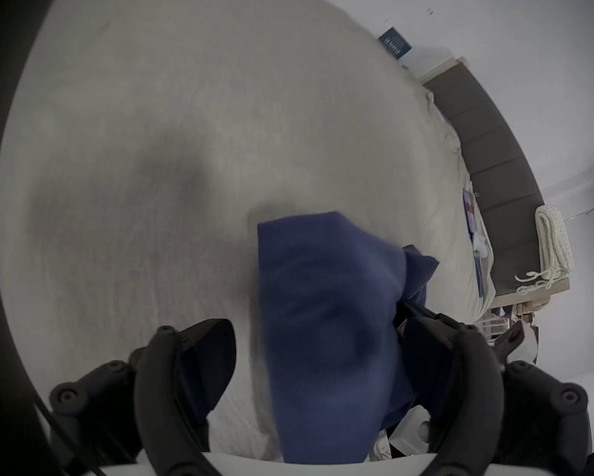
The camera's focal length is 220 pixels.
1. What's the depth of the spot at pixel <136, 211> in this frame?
Approximately 101 mm.
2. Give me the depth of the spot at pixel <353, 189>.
Estimated at 219 mm.
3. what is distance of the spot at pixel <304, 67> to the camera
Depth: 222 mm.
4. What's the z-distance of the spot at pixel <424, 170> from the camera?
The camera is 381 mm from the spot at pixel <424, 170>.
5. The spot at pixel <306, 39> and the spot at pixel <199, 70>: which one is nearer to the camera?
It looks like the spot at pixel <199, 70> is nearer.
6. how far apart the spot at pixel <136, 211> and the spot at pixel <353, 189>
Looks like 196 mm.
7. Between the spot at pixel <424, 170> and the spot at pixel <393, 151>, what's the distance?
133 mm
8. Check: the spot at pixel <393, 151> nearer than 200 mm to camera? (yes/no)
No
